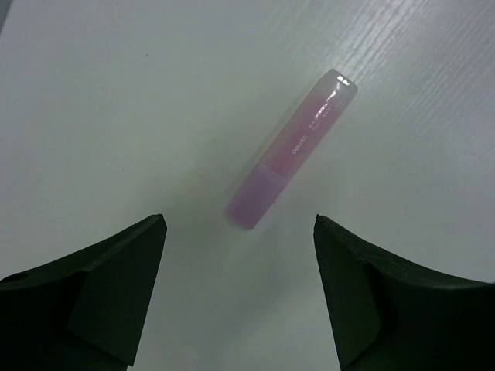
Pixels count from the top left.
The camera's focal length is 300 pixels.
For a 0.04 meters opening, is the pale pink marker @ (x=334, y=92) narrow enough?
Yes

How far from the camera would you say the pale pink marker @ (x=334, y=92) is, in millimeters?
~194 millimeters

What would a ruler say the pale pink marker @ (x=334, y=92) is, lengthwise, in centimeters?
~11.9 centimeters

